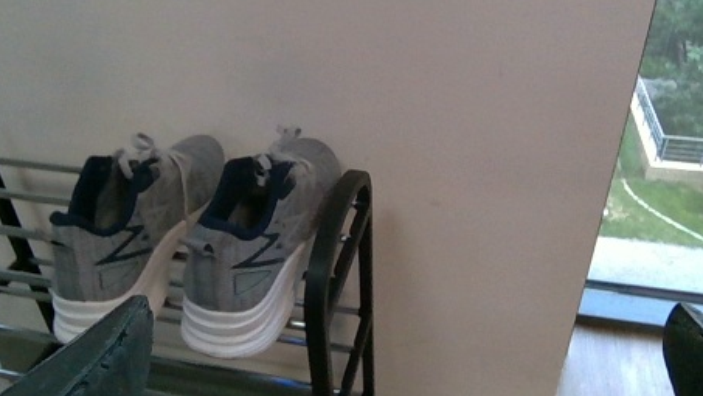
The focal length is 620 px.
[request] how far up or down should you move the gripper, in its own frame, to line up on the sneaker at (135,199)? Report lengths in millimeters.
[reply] 197 down
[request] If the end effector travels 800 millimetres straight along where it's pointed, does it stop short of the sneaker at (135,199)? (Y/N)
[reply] N.
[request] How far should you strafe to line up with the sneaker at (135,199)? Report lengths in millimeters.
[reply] 192 to the left
